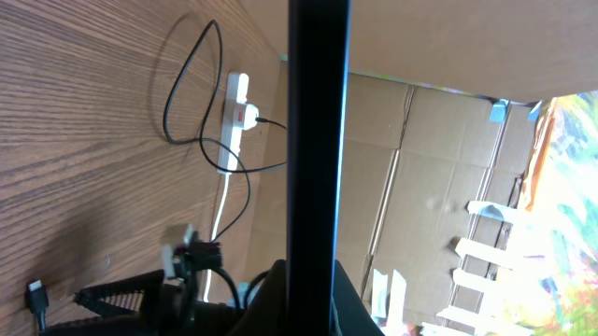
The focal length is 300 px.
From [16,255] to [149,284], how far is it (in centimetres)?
11.0

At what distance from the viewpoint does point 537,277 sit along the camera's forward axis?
3.363 feet

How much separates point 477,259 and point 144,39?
1148mm

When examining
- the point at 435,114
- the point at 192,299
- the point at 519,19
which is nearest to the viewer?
the point at 192,299

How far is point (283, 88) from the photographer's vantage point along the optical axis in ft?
3.358

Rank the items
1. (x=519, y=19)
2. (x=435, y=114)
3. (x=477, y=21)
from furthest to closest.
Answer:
(x=435, y=114) → (x=477, y=21) → (x=519, y=19)

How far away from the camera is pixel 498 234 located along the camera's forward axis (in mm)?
1016

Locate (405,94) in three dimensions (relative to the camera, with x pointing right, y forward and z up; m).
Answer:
(0.343, 0.987, 0.241)

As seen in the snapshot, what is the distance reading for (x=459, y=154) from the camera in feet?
3.259

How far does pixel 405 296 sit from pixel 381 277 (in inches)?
4.28

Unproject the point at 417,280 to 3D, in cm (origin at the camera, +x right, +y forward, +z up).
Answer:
(41.5, 106.8, -39.6)

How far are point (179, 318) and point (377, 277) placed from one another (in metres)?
0.937

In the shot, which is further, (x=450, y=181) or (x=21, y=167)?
(x=450, y=181)

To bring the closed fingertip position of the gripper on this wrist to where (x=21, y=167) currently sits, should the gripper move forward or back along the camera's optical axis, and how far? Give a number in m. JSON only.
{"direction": "forward", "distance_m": 0.126}

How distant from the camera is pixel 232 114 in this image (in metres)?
0.590

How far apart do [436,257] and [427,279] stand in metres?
0.089

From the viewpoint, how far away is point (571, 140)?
951 millimetres

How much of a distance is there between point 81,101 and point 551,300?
140.3cm

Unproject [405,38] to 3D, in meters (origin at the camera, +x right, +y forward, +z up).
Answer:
(0.202, 0.581, 0.250)

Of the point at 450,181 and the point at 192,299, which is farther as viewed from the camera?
the point at 450,181

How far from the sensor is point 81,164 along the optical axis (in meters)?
0.274

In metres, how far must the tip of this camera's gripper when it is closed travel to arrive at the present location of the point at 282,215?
1.006

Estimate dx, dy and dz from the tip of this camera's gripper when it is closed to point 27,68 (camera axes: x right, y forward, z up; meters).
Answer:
(-0.190, 0.116, 0.104)

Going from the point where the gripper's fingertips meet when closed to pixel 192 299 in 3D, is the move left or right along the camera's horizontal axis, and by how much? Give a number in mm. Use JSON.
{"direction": "left", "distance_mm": 97}

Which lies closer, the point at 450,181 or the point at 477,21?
the point at 477,21

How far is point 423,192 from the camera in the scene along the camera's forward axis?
102.2cm

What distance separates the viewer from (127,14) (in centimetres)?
29.2
